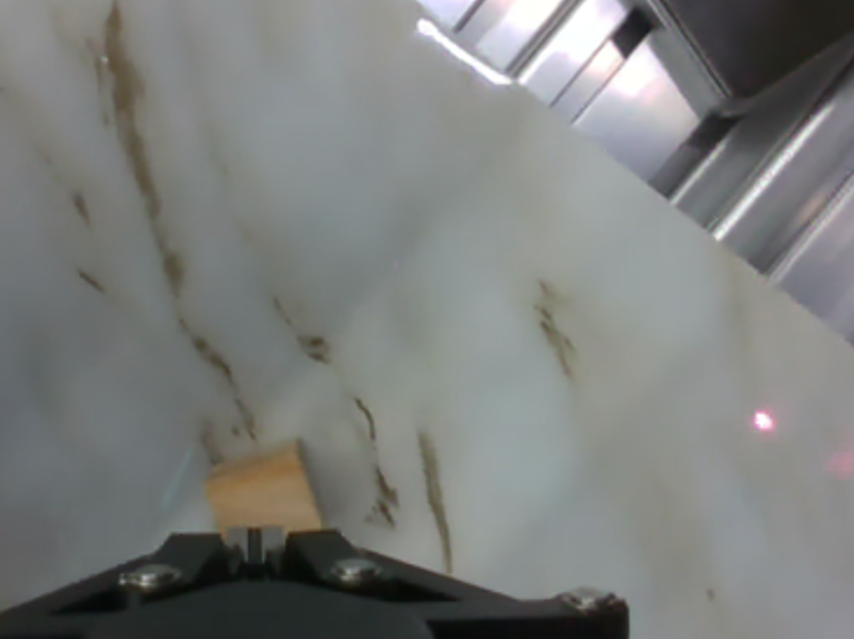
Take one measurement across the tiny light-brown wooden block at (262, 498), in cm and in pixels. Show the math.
Physical size ≈ 2.8 cm
Edge pixels: (216, 512), (308, 485)
Apparent size = √((308 − 216)² + (512 − 485)²) = 96 px
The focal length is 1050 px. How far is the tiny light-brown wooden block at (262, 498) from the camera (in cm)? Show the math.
Distance from the camera = focal length × physical size / apparent size = 1050 × 2.8 / 96 = 30.6 cm
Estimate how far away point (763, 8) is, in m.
0.322
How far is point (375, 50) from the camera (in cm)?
33.8
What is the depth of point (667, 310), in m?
0.333
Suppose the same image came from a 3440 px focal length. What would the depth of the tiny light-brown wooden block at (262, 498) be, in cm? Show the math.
Distance from the camera = focal length × physical size / apparent size = 3440 × 2.8 / 96 = 100.3 cm
